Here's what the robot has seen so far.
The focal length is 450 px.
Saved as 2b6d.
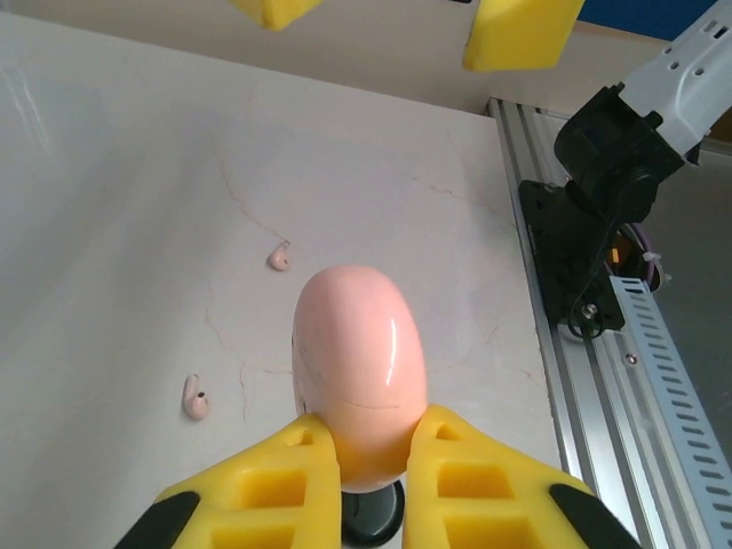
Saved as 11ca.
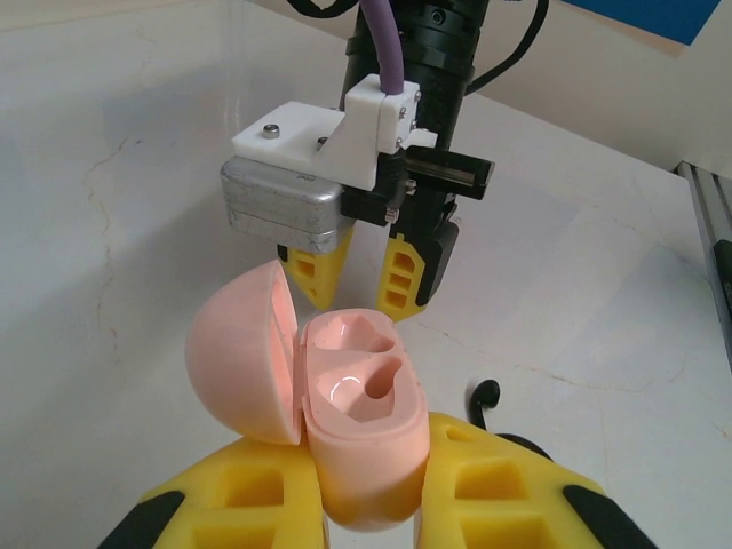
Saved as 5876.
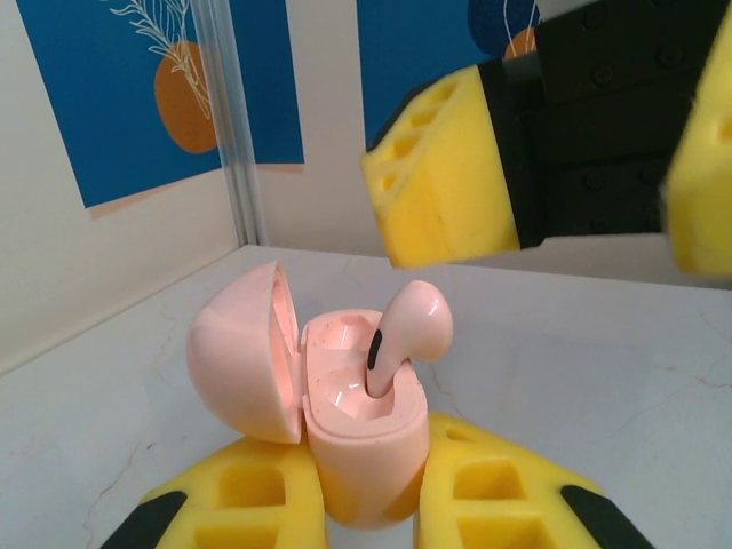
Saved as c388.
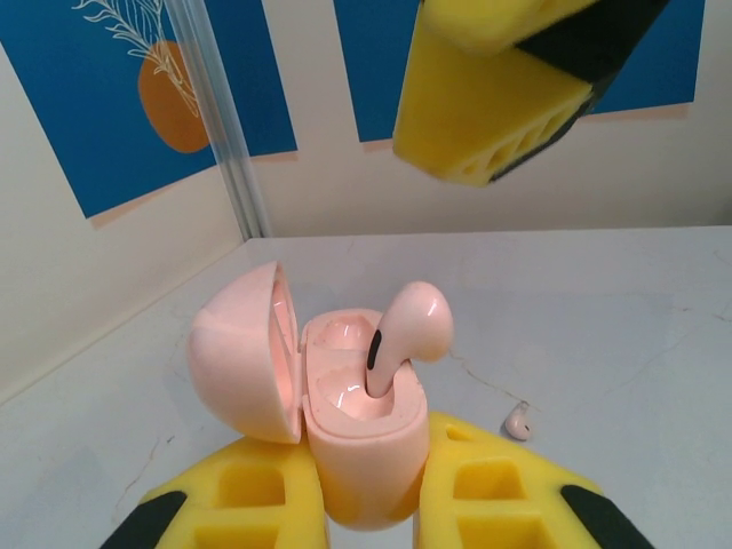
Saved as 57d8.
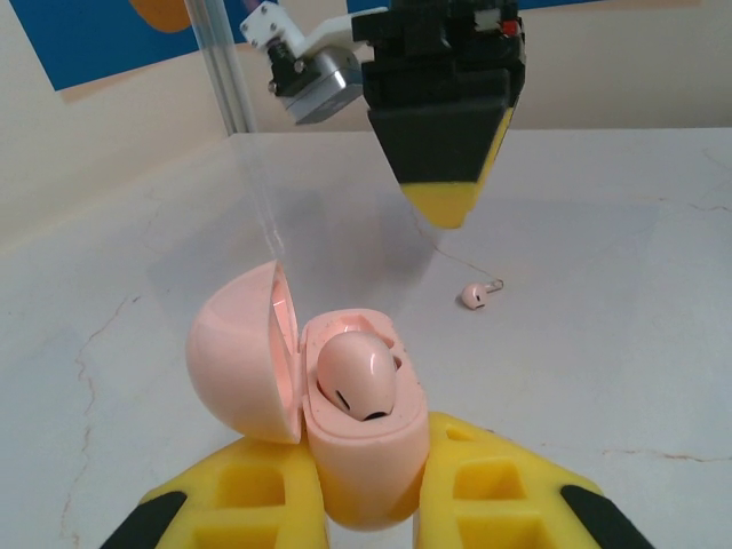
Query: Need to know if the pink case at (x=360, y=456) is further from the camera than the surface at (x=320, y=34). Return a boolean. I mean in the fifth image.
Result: false
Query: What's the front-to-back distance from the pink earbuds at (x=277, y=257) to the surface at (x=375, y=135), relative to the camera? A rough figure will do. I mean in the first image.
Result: 0.17 m
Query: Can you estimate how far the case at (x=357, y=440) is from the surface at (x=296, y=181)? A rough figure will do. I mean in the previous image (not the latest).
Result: 0.71 m
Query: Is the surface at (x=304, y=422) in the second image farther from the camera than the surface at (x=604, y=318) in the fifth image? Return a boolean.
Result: false
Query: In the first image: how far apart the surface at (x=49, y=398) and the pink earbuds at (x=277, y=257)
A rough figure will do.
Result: 0.18 m
